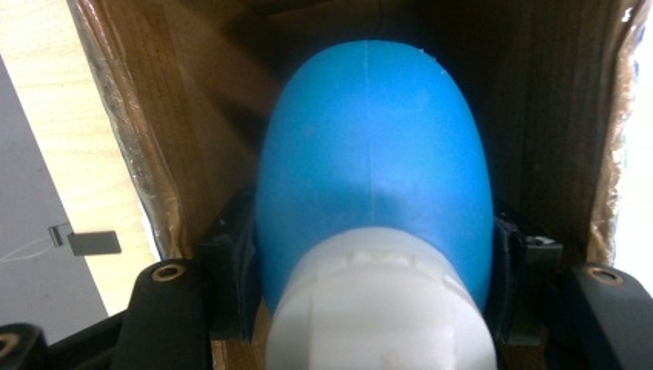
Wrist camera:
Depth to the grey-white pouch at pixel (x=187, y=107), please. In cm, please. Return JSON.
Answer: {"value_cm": null}
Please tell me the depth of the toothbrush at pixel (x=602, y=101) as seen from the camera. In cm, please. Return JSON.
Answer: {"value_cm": null}
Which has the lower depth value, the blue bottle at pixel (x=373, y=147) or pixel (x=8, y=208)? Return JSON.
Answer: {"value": "blue bottle at pixel (x=373, y=147)"}
